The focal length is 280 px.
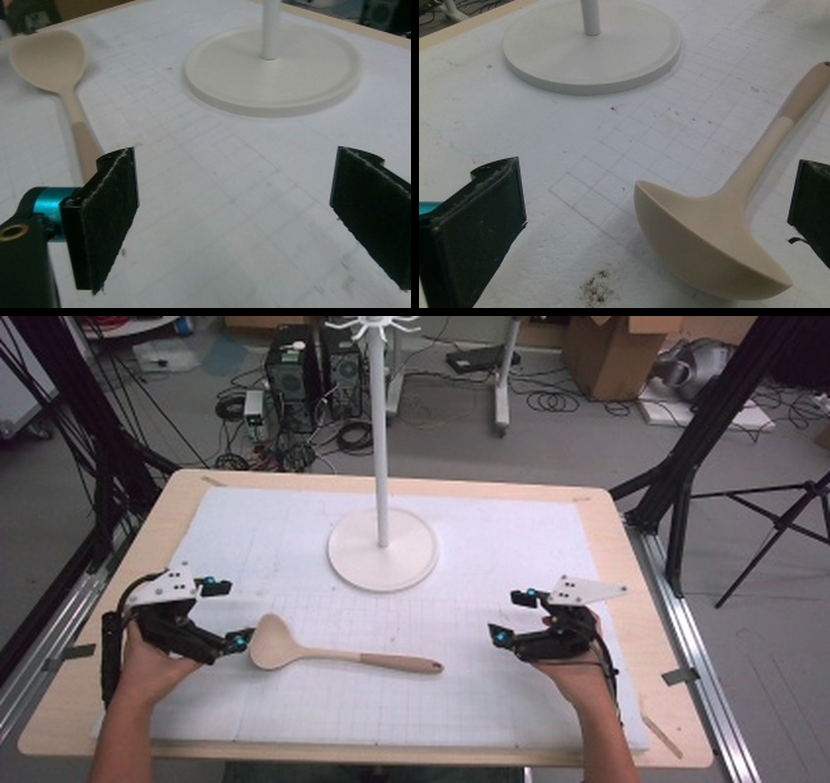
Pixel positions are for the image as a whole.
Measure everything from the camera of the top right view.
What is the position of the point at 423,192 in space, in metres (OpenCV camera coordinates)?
(-0.144, 0.028, 0.200)

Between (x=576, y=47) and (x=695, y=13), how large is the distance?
194 mm

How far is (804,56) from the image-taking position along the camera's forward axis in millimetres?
324

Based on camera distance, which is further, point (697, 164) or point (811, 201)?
point (697, 164)

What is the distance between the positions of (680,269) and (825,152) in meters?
0.193

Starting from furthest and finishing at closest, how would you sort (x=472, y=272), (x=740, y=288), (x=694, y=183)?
(x=694, y=183) > (x=740, y=288) > (x=472, y=272)

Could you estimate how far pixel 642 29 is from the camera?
34.0 cm

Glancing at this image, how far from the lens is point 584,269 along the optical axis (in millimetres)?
166

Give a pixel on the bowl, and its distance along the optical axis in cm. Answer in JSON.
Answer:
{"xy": [705, 247], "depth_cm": 9.7}

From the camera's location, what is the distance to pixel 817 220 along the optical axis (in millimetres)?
80

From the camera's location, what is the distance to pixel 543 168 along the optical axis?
215mm

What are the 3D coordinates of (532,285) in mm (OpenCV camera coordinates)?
(-53, 76, 160)

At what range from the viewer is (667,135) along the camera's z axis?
23.9 cm

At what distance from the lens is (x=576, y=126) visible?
0.245 meters

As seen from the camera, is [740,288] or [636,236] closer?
[740,288]

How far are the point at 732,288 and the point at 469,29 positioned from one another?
16.20 inches

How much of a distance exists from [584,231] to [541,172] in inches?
2.37

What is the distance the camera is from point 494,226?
74 millimetres
